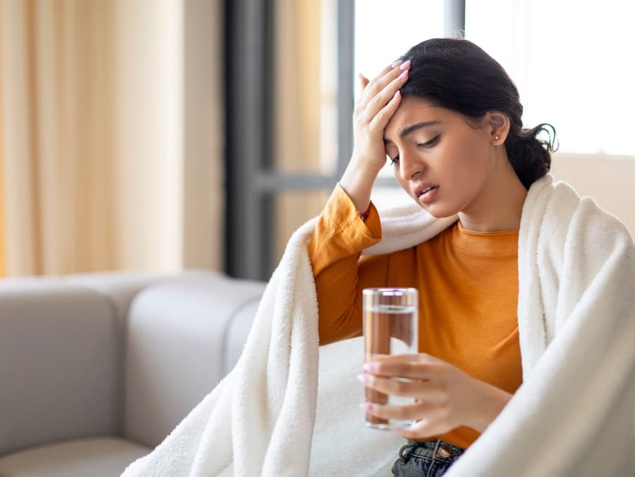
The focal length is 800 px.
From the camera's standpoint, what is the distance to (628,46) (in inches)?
90.5

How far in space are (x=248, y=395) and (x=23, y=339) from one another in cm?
97

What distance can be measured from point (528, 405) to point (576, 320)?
145 mm

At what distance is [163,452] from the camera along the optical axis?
1501 millimetres

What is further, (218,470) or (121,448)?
(121,448)

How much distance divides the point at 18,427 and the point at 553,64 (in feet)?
5.88

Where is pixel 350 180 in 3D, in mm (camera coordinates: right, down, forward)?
(57, -101, 1398)

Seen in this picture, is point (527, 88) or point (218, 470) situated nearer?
point (218, 470)

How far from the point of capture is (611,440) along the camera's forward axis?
118 centimetres

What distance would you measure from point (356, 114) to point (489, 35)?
1113mm

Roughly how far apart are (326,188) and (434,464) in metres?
1.73

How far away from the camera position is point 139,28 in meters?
3.30

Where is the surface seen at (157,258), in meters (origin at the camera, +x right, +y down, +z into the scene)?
(-0.65, 0.08, 3.28)

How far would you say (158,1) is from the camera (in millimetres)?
3216

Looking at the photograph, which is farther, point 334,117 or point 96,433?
point 334,117

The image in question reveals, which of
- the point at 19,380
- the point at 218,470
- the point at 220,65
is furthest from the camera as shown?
the point at 220,65

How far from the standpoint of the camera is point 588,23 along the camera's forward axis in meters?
2.28

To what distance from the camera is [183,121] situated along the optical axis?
3162mm

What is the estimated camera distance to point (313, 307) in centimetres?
141

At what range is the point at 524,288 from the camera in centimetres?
125

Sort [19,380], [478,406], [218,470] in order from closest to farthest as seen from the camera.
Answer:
[478,406] → [218,470] → [19,380]

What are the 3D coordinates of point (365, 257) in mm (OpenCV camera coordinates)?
(91, 35, 1529)

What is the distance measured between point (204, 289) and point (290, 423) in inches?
36.5
